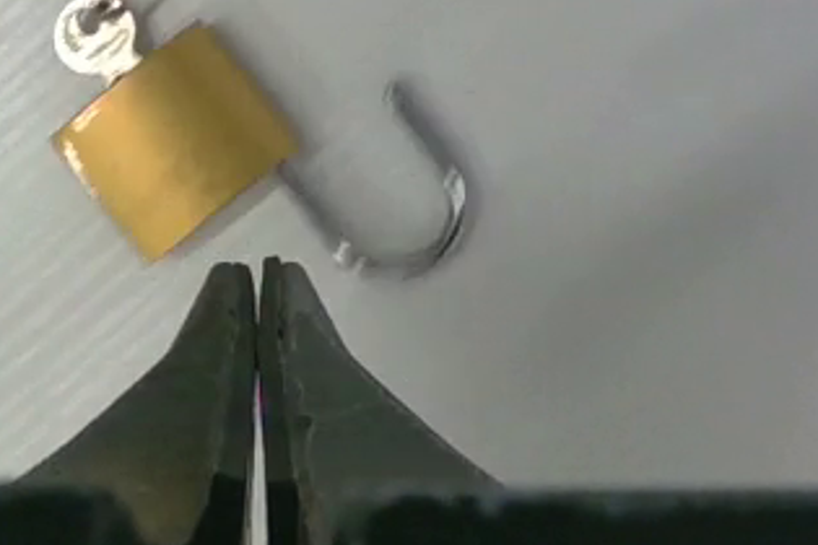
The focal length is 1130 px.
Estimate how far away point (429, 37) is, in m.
0.217
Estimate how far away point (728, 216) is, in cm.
21.5
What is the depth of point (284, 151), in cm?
21.3
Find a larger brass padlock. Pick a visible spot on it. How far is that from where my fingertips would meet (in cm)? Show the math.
Where the fingertips would meet: at (260, 283), depth ~ 15.0 cm
Larger brass padlock: at (183, 138), depth ~ 20.9 cm
Ahead = object depth - fingertip depth = 20.9 - 15.0 = 5.9 cm
Right of the fingertips ~ -1.5 cm
Down from the fingertips ~ -2.0 cm
Total distance = sqrt(ahead**2 + right**2 + down**2) = sqrt(5.9**2 + (-1.5)**2 + (-2.0)**2) = 6.4 cm
